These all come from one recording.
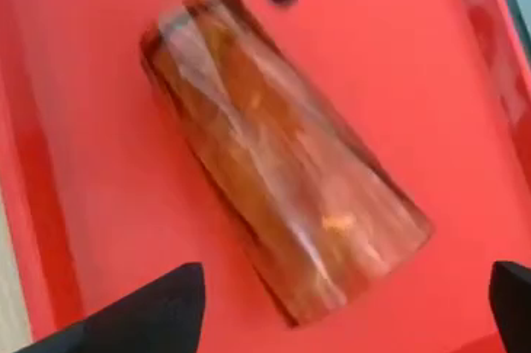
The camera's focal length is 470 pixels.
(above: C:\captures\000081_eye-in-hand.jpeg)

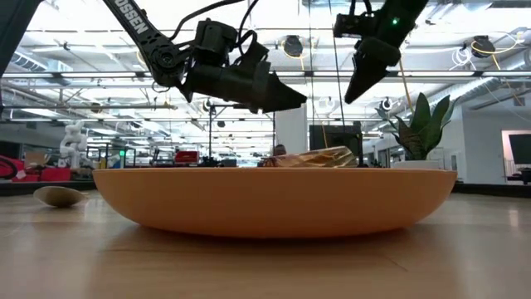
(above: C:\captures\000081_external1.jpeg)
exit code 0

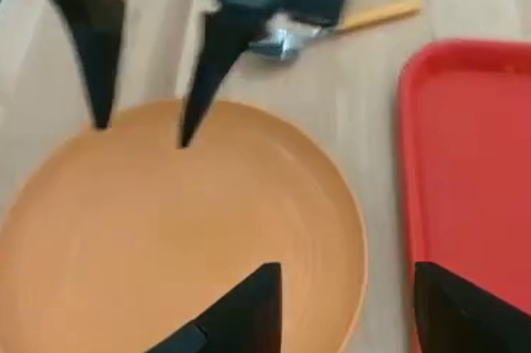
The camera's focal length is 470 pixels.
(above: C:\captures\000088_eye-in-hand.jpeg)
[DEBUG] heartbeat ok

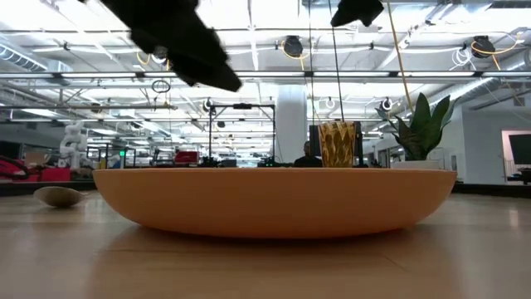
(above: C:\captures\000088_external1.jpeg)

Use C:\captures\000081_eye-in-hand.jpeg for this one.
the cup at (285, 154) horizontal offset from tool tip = 1.7 centimetres to the left
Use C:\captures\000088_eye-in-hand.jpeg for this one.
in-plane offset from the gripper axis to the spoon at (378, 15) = 6.3 centimetres to the right / 6.3 centimetres up
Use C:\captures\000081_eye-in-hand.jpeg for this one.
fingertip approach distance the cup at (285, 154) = 9.6 centimetres
